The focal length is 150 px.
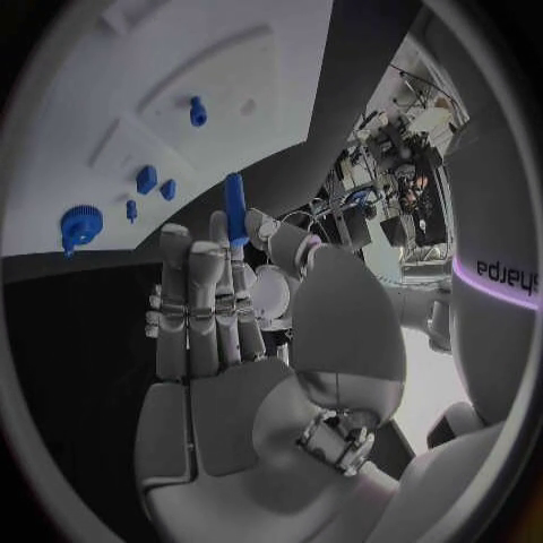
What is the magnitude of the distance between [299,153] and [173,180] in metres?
0.211

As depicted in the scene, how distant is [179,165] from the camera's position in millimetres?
146

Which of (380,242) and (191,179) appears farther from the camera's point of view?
(380,242)

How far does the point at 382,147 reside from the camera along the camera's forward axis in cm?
141.9

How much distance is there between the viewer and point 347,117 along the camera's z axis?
17.2cm

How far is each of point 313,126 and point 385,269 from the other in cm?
373.3

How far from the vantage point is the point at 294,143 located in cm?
20.5

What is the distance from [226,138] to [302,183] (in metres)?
0.290

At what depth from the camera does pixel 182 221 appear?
28.6 centimetres

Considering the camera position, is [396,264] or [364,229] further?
[396,264]

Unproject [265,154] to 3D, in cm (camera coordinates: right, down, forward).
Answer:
(-0.4, -14.4, 20.8)

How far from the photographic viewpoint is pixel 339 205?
118.3 centimetres

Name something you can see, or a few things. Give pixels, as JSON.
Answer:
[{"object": "blue gear", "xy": [76, 226]}, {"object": "slim blue peg", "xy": [235, 208]}]

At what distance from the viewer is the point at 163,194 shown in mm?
152

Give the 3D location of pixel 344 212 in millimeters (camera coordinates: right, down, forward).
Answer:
(691, -422, 1222)

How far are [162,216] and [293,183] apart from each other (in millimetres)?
308

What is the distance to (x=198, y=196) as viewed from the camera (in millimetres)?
234

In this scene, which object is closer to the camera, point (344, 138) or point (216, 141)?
point (216, 141)
